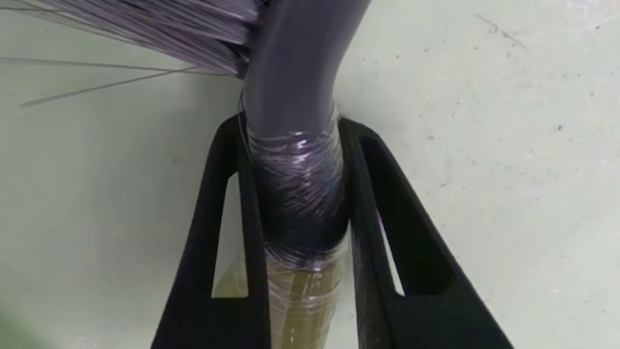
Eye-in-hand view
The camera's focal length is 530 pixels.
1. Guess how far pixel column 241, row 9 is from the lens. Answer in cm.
10 centimeters
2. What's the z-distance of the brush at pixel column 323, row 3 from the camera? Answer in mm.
96 millimeters
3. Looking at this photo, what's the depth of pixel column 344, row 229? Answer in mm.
119 millimeters
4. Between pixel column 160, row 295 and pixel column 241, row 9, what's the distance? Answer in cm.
9 centimeters
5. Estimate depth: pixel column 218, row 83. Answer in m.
0.12 meters
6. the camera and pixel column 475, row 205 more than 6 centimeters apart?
yes
